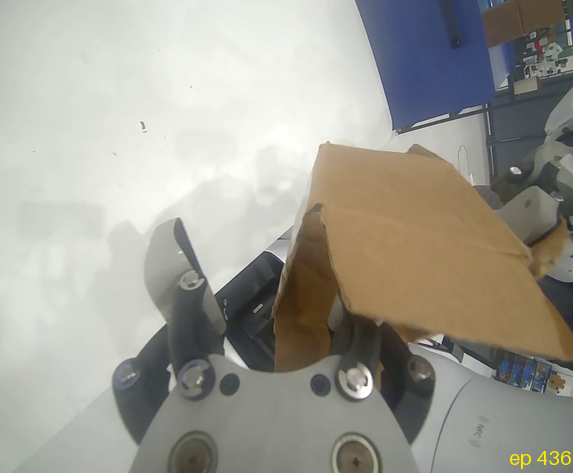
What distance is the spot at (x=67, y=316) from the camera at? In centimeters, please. I'd say 20.0 cm.
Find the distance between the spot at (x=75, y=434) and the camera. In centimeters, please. Maybe 19.9 cm.
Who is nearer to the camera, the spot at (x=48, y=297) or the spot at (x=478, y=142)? The spot at (x=48, y=297).
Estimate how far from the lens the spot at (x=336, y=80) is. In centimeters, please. Looks like 40.1 cm.
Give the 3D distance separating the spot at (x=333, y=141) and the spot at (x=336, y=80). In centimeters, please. The distance is about 11.8 cm.
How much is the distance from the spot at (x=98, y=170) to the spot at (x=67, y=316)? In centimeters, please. Around 14.9 cm, point to point.
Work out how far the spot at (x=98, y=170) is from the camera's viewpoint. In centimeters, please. Approximately 20.9 cm.
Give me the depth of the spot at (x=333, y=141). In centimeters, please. It's about 40.4 cm away.
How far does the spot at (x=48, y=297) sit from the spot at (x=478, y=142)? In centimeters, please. Estimated: 437.8 cm.
